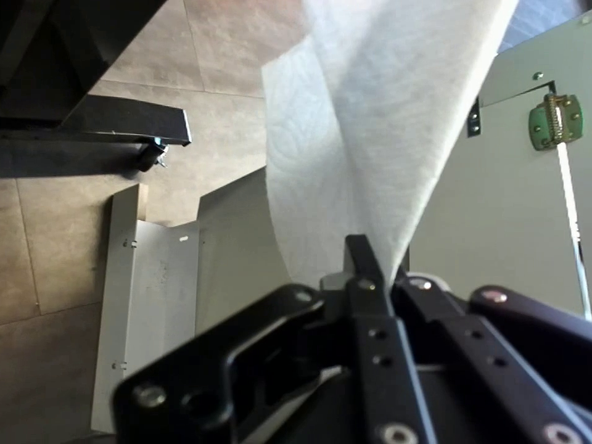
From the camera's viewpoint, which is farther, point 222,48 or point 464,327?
point 222,48

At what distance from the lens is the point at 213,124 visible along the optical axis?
1084 millimetres

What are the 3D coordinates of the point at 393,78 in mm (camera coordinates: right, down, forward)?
(30, -45, 142)

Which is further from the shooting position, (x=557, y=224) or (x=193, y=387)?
(x=557, y=224)

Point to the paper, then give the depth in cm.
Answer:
(395, 118), 14.7 cm

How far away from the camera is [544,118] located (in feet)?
1.45

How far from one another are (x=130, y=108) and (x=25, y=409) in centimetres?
53.7

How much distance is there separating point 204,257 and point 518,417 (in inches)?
30.27

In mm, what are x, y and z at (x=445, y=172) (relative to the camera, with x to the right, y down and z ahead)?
(161, -54, 494)

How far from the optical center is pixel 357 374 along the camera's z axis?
0.282 ft

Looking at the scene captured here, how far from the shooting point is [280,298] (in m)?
0.12

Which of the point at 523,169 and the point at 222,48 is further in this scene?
the point at 222,48

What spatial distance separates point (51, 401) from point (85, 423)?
811mm

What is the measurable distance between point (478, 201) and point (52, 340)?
2.334 ft

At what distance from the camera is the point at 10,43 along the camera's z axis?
47.1 centimetres

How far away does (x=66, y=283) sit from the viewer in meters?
0.80

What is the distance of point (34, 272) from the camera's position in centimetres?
76.7

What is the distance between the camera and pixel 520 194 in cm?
43.3
